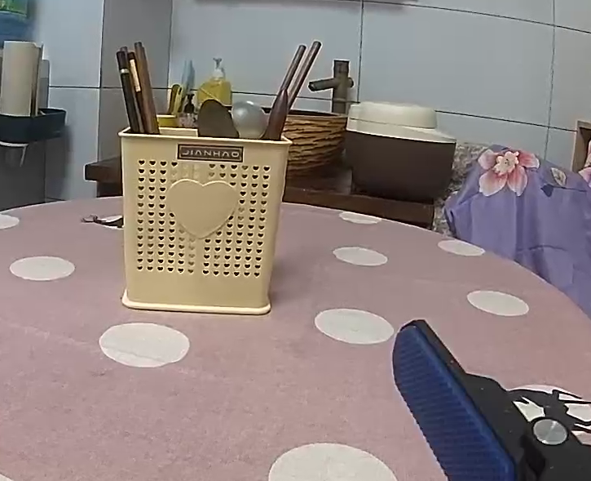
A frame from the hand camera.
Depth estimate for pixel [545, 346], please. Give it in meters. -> Roughly 0.424 meters from the viewpoint.
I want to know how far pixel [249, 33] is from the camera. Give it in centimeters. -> 141.2 centimeters, roughly.
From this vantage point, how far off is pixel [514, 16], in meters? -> Around 1.274 meters.
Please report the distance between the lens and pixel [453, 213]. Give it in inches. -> Its depth is about 37.9 inches.
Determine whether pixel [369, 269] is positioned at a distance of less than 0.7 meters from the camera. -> yes
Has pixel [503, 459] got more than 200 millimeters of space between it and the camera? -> no
